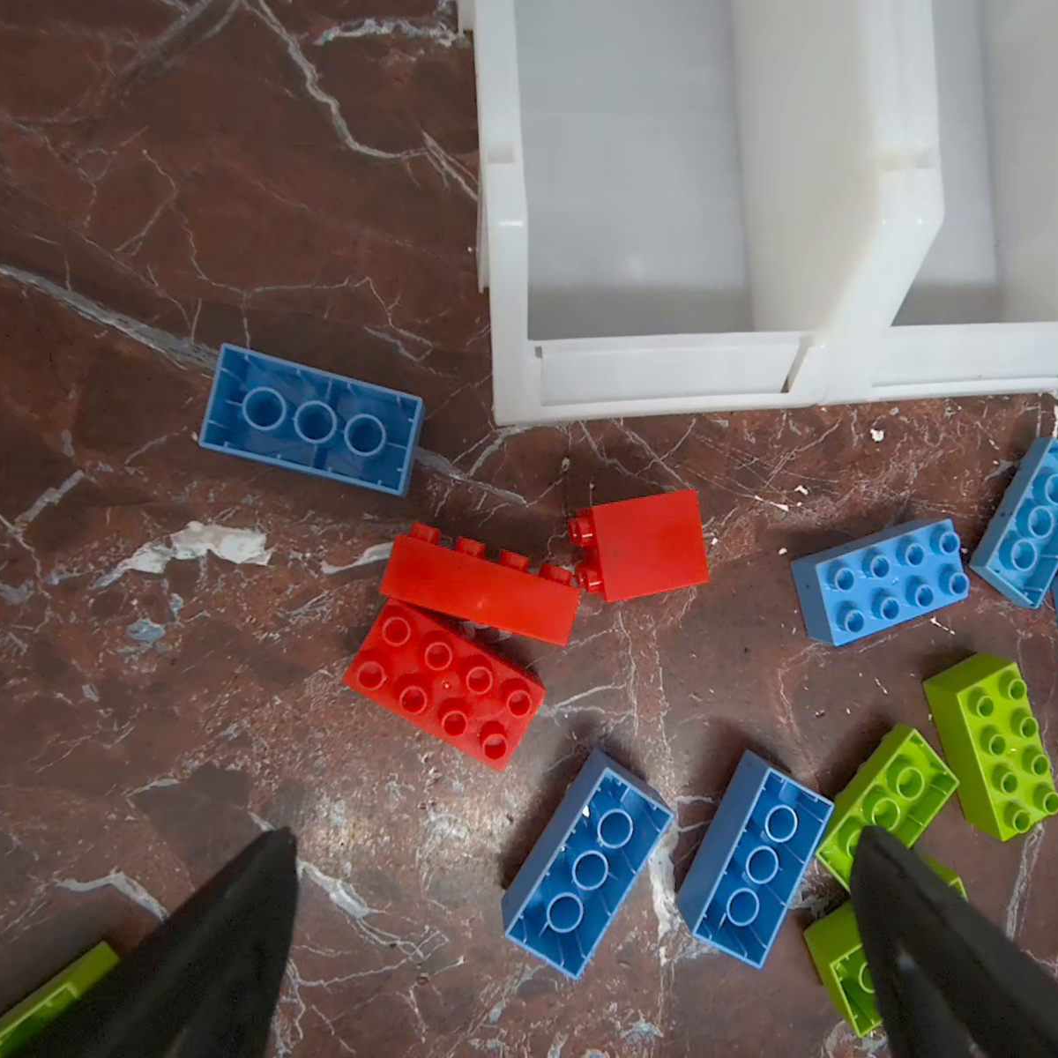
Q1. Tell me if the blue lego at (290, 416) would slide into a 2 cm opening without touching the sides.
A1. No

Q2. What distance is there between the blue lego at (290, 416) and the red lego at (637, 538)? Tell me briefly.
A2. Close to 12.2 cm.

